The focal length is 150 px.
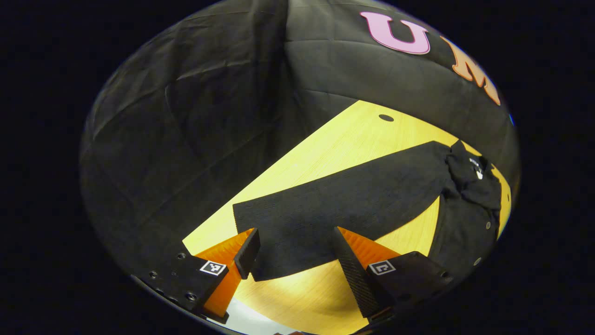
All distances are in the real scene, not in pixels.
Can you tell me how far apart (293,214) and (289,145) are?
0.645 metres

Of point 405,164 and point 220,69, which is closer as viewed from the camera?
point 405,164

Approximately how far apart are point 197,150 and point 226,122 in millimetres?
149

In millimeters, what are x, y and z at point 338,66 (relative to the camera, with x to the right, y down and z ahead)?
(181, -517, 479)

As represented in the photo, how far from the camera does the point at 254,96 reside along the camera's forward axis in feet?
1.630

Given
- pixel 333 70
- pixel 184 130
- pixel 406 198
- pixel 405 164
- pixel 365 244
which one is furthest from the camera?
pixel 333 70

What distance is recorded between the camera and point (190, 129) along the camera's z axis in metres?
0.337

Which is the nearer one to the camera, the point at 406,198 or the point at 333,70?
the point at 406,198

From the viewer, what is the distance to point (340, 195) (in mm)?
190

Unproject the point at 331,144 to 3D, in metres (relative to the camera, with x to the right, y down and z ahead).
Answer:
(0.068, -0.058, 0.287)

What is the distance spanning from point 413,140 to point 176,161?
26.08 inches

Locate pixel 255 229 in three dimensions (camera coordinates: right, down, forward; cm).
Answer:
(-4.3, 6.9, 13.3)

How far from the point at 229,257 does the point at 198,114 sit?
0.445 metres

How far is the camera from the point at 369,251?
0.274ft

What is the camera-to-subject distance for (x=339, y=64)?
1.542 feet

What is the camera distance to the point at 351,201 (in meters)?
0.182

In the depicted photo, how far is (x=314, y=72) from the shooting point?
1.824ft

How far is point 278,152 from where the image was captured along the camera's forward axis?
28.51 inches

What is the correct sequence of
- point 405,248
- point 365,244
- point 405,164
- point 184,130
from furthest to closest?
point 184,130, point 405,164, point 405,248, point 365,244

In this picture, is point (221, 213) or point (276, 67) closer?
point (221, 213)

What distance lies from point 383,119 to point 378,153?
0.658ft

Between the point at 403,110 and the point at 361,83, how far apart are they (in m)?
0.216

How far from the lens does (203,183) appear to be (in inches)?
17.06
